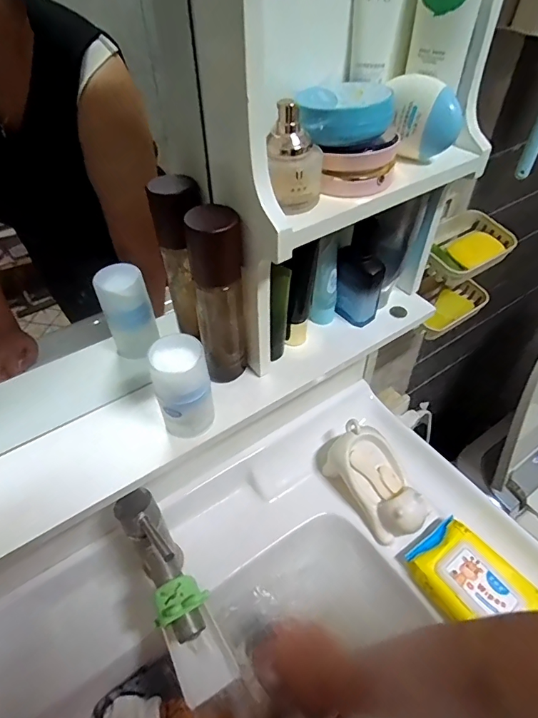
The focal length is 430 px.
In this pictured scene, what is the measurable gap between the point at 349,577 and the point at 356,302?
38.8cm

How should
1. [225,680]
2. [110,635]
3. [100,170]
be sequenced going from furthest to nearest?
[100,170], [110,635], [225,680]

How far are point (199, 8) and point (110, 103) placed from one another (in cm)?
40.3

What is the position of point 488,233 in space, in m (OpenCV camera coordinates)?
(0.293, -0.167, 0.579)

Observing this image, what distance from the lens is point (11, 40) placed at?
0.58m

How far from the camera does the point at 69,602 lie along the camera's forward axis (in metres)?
0.55

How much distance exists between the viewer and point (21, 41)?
583 mm

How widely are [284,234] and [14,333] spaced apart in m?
0.69

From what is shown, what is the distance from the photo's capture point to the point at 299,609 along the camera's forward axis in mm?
614

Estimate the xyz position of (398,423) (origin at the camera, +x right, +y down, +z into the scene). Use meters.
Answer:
(0.207, 0.103, 0.694)

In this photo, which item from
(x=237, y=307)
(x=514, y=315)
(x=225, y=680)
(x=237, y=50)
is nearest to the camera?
(x=237, y=50)

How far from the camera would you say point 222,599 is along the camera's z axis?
605 millimetres

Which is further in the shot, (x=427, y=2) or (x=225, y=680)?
(x=225, y=680)

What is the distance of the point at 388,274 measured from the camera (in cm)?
49.2

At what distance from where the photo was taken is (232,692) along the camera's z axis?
1.724 feet

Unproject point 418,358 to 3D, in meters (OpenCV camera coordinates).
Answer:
(0.293, -0.001, 0.851)

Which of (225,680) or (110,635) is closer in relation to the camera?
(225,680)

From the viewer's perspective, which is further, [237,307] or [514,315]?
[514,315]

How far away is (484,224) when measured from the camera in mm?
582

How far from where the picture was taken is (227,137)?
11.81 inches

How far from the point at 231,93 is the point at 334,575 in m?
0.59

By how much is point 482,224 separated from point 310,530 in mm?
486

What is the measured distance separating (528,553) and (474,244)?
410 millimetres
